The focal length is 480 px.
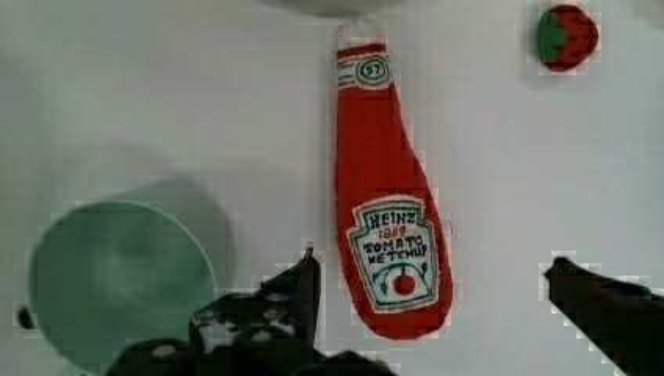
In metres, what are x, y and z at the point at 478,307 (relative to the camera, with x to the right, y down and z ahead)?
(0.095, 0.085, 0.331)

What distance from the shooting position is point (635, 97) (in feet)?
1.132

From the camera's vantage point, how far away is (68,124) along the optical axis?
0.335 m

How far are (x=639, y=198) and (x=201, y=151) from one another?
30.7 centimetres

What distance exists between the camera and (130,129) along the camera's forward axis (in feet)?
1.103

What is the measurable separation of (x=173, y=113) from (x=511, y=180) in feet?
0.788

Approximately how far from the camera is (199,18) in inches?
13.47

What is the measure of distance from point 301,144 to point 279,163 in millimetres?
20

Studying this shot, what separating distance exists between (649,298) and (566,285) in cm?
2.7

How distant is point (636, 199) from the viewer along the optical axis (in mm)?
337

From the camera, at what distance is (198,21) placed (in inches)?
13.46

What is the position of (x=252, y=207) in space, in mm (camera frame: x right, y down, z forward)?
(-60, 17, 333)

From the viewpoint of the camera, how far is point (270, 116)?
13.31 inches

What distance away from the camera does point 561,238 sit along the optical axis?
0.334 meters

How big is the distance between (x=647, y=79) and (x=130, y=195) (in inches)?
14.69

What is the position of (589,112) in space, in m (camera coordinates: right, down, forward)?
(0.177, -0.050, 0.343)

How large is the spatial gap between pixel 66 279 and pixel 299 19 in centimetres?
23.2

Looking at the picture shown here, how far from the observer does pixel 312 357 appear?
0.305 feet
